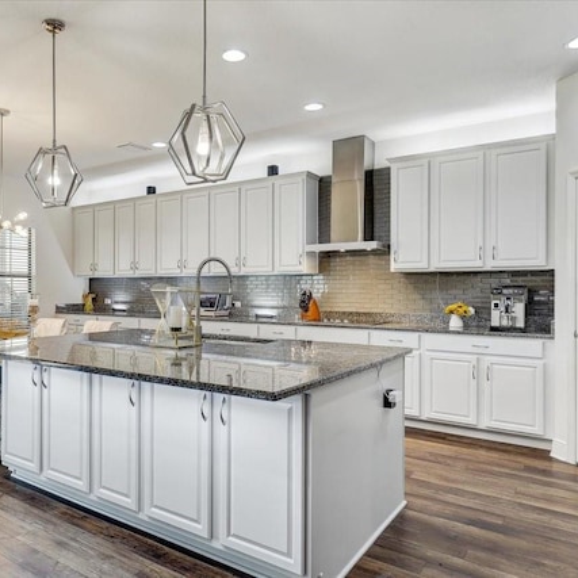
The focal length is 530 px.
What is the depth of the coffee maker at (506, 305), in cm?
438.3
